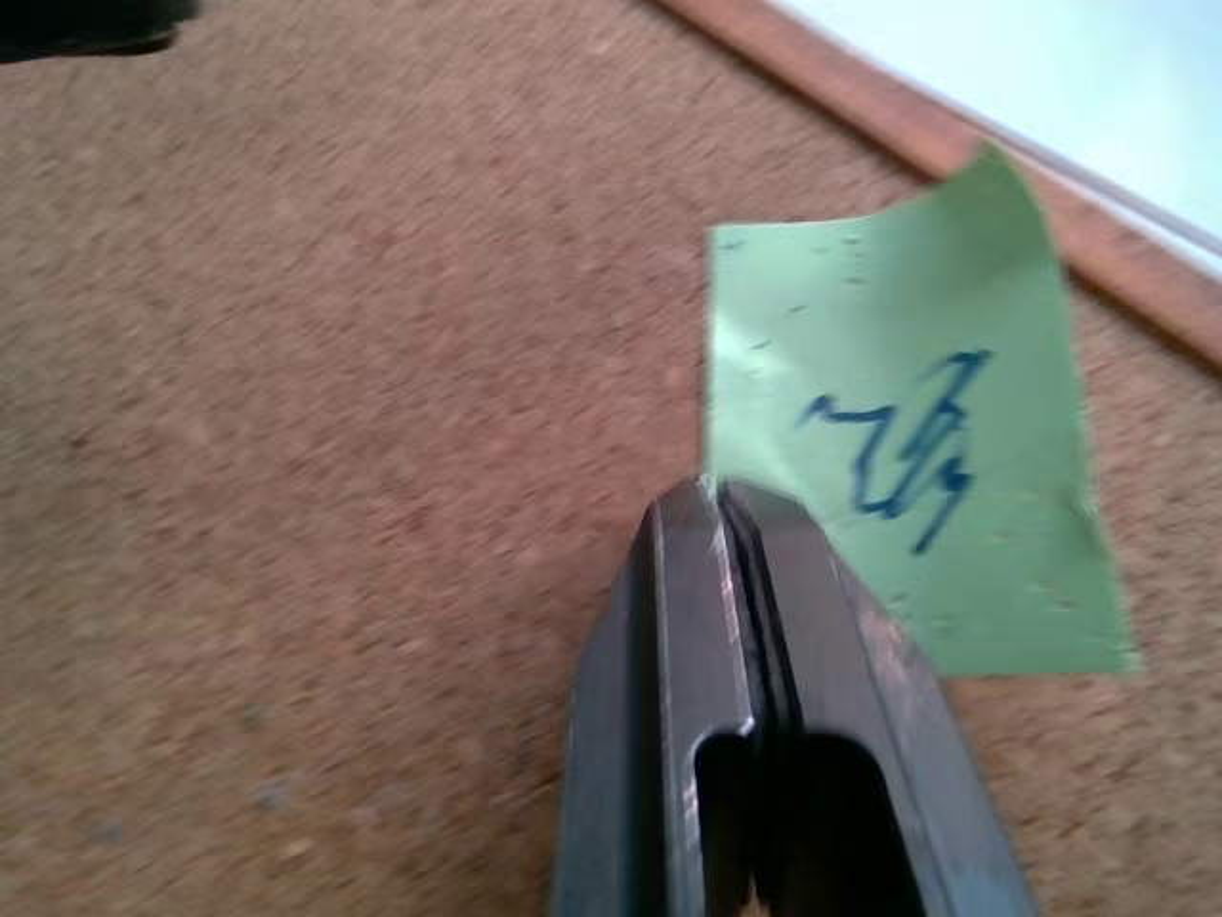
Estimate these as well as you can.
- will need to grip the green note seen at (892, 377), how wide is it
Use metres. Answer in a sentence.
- For the green note seen at (892, 377), the width is 0.056 m.
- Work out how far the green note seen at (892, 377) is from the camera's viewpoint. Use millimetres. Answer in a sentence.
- The z-distance from the camera to the green note seen at (892, 377) is 112 mm.
